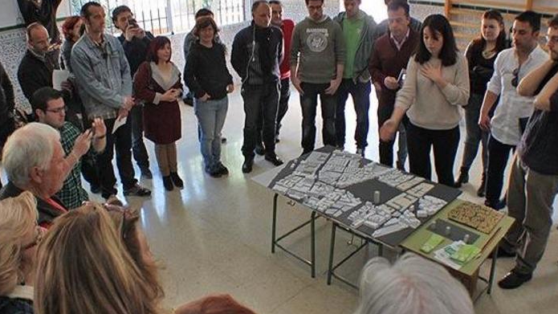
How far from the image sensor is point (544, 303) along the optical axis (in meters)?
2.88

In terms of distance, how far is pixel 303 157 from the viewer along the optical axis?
3.49 m

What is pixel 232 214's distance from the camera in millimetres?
3921

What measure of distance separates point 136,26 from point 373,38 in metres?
2.07

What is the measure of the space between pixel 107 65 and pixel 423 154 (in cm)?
237

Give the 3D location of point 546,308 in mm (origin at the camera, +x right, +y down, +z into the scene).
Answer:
(1477, 838, 2838)

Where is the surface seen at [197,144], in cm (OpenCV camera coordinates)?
(-84, -13, 526)

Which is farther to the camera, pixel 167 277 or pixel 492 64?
pixel 492 64

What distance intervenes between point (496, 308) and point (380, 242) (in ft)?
2.71

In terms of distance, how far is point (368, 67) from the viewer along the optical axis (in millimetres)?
4212

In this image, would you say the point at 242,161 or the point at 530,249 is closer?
the point at 530,249

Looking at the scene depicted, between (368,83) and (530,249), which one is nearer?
(530,249)

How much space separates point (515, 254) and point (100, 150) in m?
2.67

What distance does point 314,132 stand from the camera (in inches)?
184

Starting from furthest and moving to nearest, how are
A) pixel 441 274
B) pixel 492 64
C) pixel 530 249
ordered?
1. pixel 492 64
2. pixel 530 249
3. pixel 441 274

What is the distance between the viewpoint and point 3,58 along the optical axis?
5197 mm

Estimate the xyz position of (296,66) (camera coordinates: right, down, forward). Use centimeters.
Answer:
(16, -80, 446)

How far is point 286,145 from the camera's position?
518 cm

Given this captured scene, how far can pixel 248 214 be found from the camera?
393 centimetres

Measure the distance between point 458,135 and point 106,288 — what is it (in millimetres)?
2699

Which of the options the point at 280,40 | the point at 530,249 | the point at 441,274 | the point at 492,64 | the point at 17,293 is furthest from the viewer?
the point at 280,40

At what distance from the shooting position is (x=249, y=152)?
461 cm

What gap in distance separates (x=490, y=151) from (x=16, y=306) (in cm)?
301
